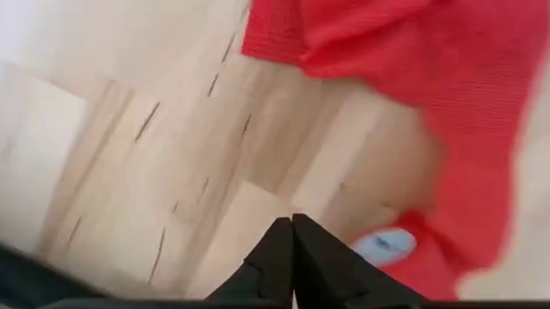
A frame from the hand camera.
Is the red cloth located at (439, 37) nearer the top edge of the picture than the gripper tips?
Yes.
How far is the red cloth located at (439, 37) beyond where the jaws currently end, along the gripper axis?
About 3.3 inches.
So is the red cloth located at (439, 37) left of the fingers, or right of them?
Right.
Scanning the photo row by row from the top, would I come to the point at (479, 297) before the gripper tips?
No.
